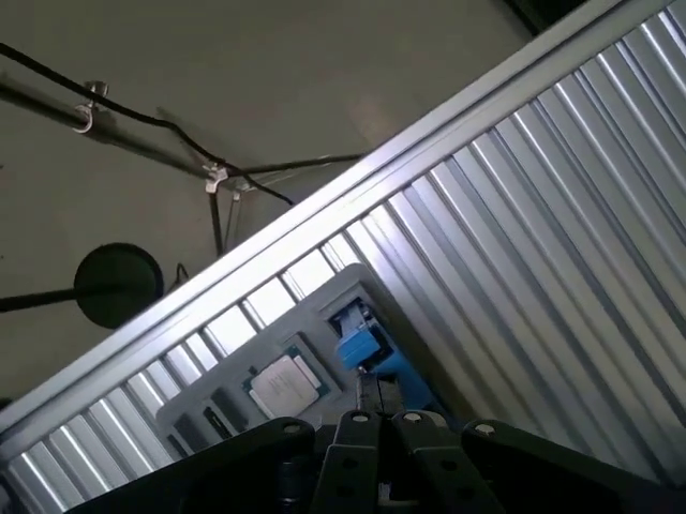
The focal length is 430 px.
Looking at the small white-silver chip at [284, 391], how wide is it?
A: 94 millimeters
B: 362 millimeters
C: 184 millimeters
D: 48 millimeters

D: 48 millimeters

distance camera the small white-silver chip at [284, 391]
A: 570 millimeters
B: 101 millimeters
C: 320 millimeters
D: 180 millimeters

C: 320 millimeters

